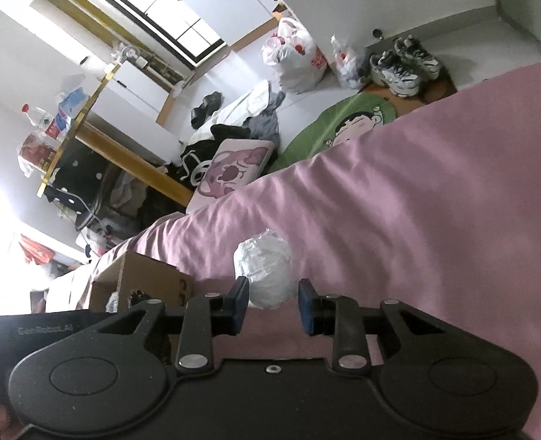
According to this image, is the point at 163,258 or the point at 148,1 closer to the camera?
the point at 163,258

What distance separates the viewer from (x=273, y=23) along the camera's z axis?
173.6 centimetres

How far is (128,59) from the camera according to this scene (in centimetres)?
200.8

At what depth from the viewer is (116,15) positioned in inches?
71.65

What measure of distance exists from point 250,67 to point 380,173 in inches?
69.28

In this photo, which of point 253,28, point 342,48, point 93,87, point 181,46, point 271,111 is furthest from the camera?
point 181,46

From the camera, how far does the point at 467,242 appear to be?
14.5 cm

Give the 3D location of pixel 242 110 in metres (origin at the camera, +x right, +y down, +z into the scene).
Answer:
(-0.150, -0.576, 1.341)

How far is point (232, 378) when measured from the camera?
0.170 ft

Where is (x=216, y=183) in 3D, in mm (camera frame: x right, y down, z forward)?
(-204, -137, 1001)

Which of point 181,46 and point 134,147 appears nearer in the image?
point 134,147

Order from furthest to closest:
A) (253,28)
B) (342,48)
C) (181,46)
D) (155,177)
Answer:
1. (181,46)
2. (253,28)
3. (155,177)
4. (342,48)

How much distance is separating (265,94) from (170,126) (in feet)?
3.702

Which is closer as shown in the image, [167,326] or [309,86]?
[167,326]

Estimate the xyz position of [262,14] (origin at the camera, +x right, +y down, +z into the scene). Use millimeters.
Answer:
(-68, -1594, 1671)

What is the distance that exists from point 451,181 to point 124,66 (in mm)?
2701

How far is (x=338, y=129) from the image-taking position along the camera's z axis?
0.876 m

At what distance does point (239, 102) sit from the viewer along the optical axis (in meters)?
1.406

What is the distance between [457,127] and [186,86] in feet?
9.035

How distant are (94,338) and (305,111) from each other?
3.628 feet

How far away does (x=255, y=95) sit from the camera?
132.8 centimetres

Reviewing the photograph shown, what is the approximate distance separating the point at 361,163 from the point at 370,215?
0.171ft

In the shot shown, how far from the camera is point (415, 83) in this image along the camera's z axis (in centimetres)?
68.1
